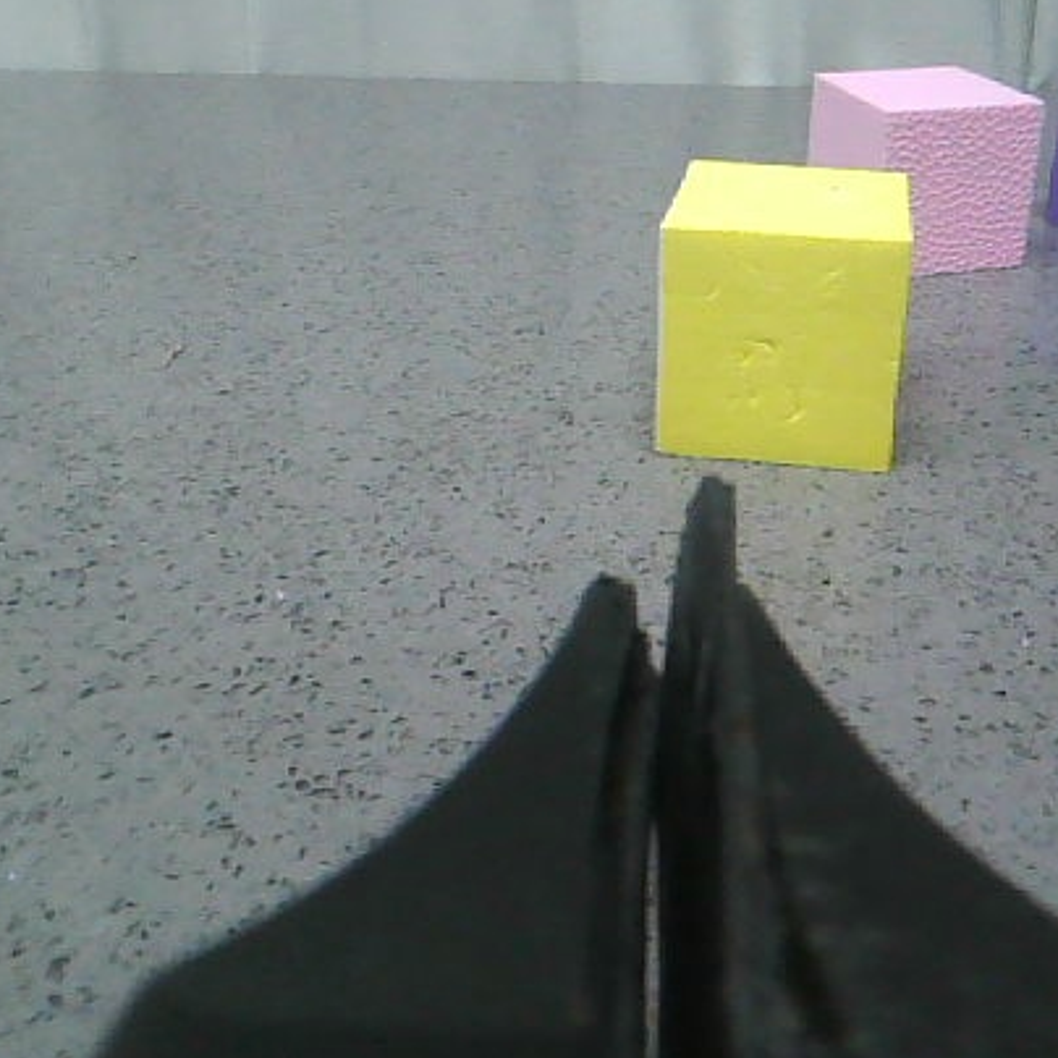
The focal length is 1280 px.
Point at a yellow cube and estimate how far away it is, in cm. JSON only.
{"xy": [789, 257], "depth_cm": 30.3}
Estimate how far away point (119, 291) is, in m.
0.43
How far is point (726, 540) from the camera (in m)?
0.12
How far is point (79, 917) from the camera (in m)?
0.19
